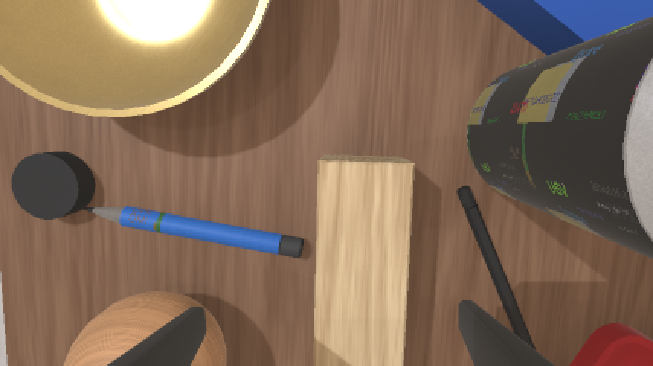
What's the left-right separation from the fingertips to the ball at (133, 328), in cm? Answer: left 8.1 cm
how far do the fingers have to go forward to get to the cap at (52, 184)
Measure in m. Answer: 0.066 m
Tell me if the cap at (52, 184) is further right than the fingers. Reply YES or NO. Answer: NO
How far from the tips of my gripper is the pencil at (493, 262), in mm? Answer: 104 mm
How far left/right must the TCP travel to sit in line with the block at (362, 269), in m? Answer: right 0.011 m
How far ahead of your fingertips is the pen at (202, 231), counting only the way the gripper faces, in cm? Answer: 6.7 cm
